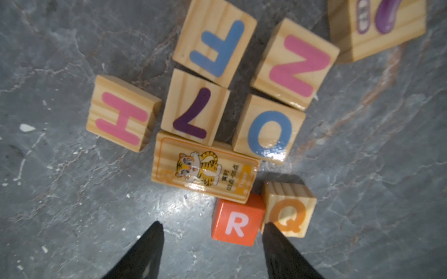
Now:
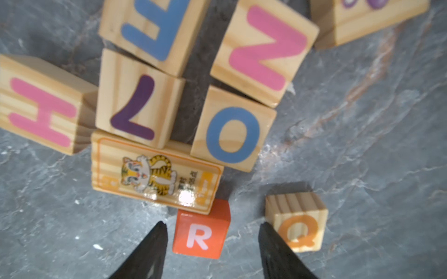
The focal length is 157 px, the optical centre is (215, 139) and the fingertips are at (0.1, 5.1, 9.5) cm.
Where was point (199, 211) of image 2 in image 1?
[238, 200]
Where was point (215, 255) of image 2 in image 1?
[250, 242]
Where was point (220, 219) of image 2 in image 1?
[256, 207]
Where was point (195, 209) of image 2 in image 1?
[234, 198]
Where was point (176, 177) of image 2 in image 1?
[220, 170]
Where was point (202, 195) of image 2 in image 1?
[241, 186]
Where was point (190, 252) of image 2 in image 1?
[228, 239]
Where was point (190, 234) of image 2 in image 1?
[230, 221]
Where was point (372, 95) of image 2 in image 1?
[384, 99]
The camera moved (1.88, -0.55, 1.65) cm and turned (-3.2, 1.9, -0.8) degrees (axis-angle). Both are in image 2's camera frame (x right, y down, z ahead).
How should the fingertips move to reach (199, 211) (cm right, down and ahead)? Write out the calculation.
In image 1: (238, 200)
Lens distortion: small
Without the rotation = (238, 200) rotated by (3.2, -1.9, 0.8) degrees = (232, 190)
Shift in x = 232 - 199 = 33 px
Pixels from centre = 232 - 215 = 17 px
Depth = (focal length * move right - pixels from centre * move ahead) / shift = (157 * 1.88 - 17 * 1.65) / 33 = (295.16 - 28.05) / 33 = 267.11 / 33 = 8.1 cm
Right of the camera ≈ -0.8 cm
Down from the camera ≈ 3.5 cm
Offset = (right, down, depth) - fingertips = (-0.8, 3.5, 8.1) - (0.1, 5.1, 9.5) = (-0.9, -1.6, -1.4) cm
Between the fingers? no
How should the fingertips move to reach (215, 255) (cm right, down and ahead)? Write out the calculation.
In image 1: (250, 242)
Lens distortion: small
Without the rotation = (250, 242) rotated by (3.2, -1.9, 0.8) degrees = (242, 230)
Shift in x = 242 - 215 = 27 px
Pixels from centre = 242 - 215 = 27 px
Depth = (focal length * move right - pixels from centre * move ahead) / shift = (157 * 1.88 - 27 * 1.65) / 27 = (295.16 - 44.55) / 27 = 250.61 / 27 = 9.3 cm
Right of the camera ≈ 0.0 cm
Down from the camera ≈ 6.4 cm
Offset = (right, down, depth) - fingertips = (0.0, 6.4, 9.3) - (0.1, 5.1, 9.5) = (-0.1, 1.3, -0.2) cm
Between the fingers? maybe
